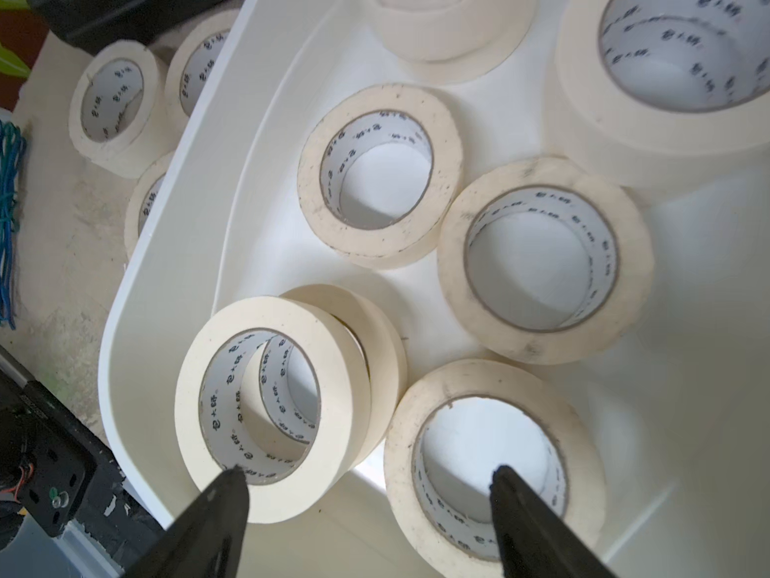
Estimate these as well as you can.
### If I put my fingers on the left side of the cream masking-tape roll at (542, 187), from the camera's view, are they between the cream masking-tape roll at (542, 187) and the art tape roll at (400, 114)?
yes

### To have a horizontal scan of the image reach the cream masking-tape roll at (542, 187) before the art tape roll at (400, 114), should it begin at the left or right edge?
right

